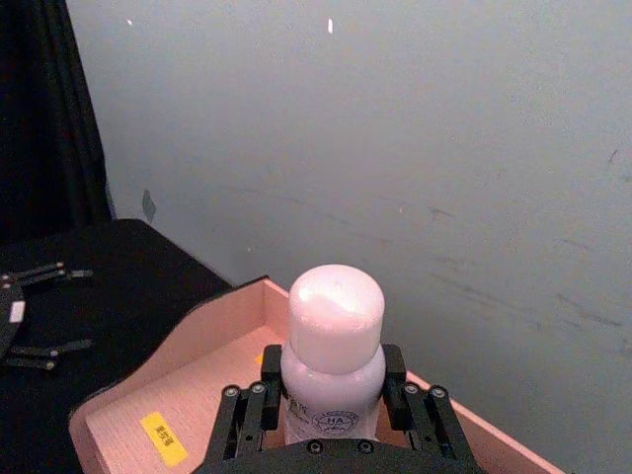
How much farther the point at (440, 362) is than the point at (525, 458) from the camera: 0.155 metres.
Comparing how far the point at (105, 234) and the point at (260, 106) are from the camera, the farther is the point at (105, 234).
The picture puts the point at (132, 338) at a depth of 0.500 metres.
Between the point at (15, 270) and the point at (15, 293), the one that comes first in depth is the point at (15, 293).
